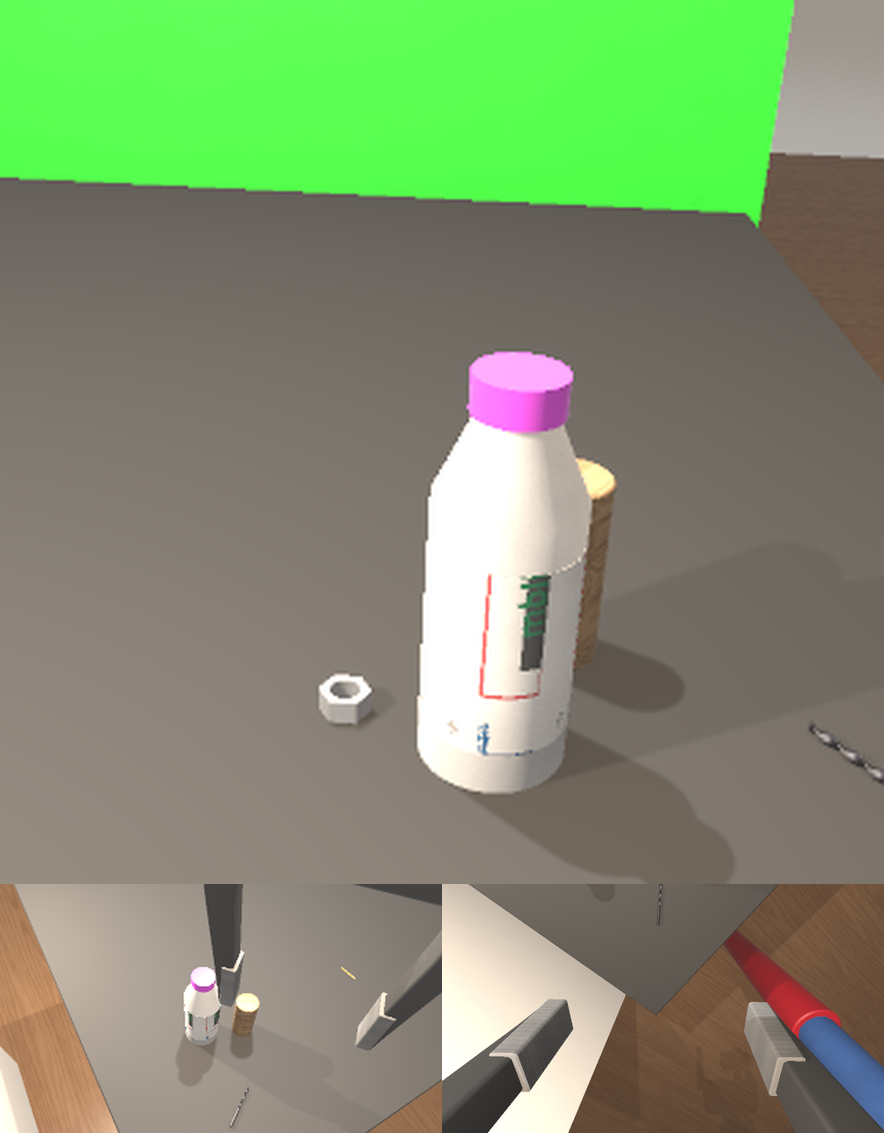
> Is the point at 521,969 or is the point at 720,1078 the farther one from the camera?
the point at 720,1078
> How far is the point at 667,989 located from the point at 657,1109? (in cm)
151.3 centimetres
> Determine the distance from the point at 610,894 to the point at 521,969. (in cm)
52.1 centimetres
